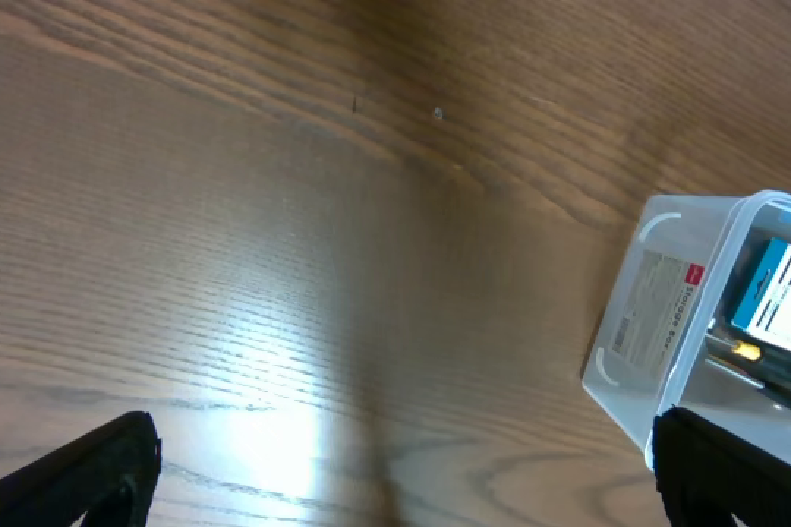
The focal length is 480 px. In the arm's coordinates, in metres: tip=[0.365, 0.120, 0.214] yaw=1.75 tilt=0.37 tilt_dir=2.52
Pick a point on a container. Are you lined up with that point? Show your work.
Container: at (702, 234)
Where the gripper would land: (333, 248)
Offset right in the picture ~ 0.221 m
Offset up in the picture ~ 0.013 m
Picture right, in the arm's axes = (cos(yaw), sin(yaw)) = (cos(1.75), sin(1.75)) = (-0.178, 0.984)
Picture up, in the arm's axes = (-sin(yaw), cos(yaw)) = (-0.984, -0.178)
Move = offset right * picture right + offset up * picture up = 0.221 * (-0.178, 0.984) + 0.013 * (-0.984, -0.178) = (-0.052, 0.215) m
Target = tip + move = (0.365, 0.120) + (-0.052, 0.215) = (0.313, 0.335) m
Distance to move = sqrt((-0.052)**2 + 0.215**2) = 0.221 m
Lined up (within 0.02 m)? 0.221 >= 0.02, so no
